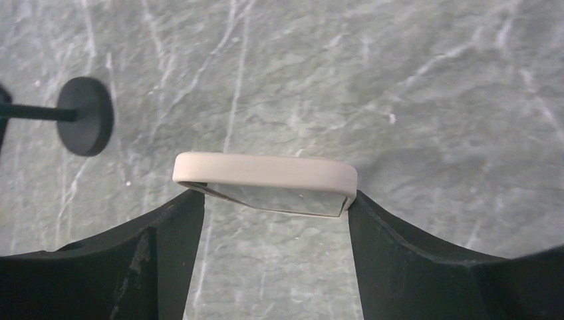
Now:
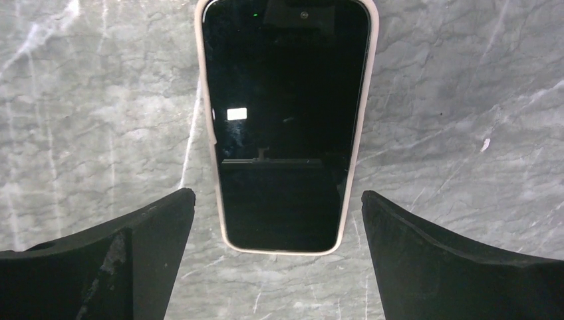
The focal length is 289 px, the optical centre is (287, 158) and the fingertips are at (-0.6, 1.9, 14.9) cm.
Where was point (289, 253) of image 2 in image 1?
[282, 224]
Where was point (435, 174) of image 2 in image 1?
[366, 145]
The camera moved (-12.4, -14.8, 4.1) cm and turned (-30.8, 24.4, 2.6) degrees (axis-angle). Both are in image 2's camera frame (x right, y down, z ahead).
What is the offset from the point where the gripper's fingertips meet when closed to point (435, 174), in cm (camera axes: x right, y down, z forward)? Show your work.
Match in image 1: (366, 145)
Lens distortion: small
Without the rotation = (366, 145) rotated by (30.8, -24.4, -2.6) degrees = (235, -34)
Disparity in y = -34 - 174 = -208 px
Pixels from centre = -34 - 158 = -192 px
Depth = (focal length * move down - pixels from centre * move ahead) / disparity = (289 * (-14.8) - (-192) * 4.1) / (-208) = (-4277.2 - (-787.2)) / (-208) = -3490 / (-208) = 16.8 cm
Right of the camera = (x - centre x) * depth / focal length = (435 - 287) * 16.8 / 289 = 8.6 cm
Down from the camera = (y - centre y) * depth / focal length = (174 - 158) * 16.8 / 289 = 0.9 cm
From the fingertips = (right, down, depth) - fingertips = (8.6, 0.9, 16.8) - (-0.6, 1.9, 14.9) = (9.2, -1.0, 1.9) cm
Between the fingers? no
